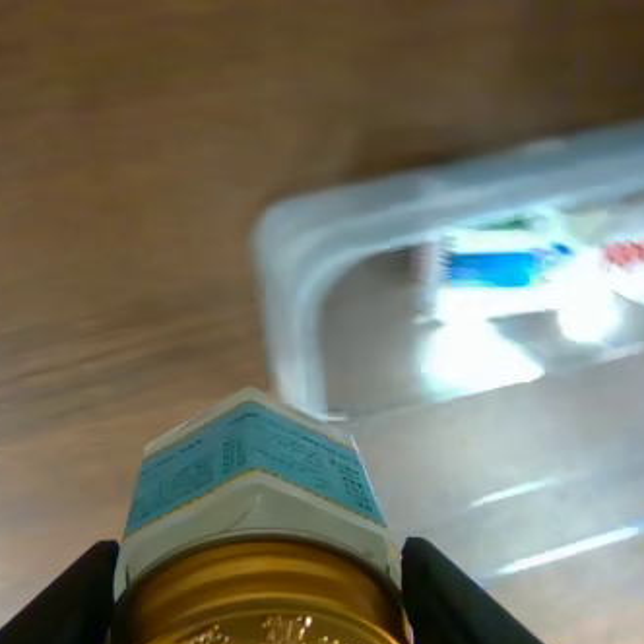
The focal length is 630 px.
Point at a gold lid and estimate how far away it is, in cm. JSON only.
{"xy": [262, 619], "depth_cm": 6.8}
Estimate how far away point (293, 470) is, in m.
0.09
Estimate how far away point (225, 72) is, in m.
0.23
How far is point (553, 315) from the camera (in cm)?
30.3
